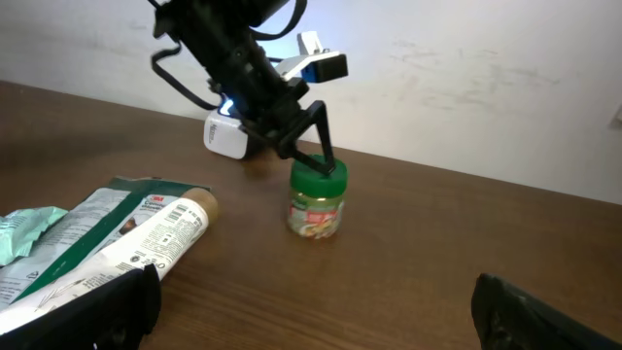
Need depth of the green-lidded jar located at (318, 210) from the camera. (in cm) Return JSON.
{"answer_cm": 35.8}
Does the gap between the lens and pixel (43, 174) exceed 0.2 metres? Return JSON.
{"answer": true}
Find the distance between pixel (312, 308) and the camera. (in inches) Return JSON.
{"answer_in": 11.6}
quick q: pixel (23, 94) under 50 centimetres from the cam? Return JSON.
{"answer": false}
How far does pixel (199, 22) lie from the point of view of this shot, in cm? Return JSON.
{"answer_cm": 26.5}
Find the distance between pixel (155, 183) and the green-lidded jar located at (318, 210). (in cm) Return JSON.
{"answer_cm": 24.0}
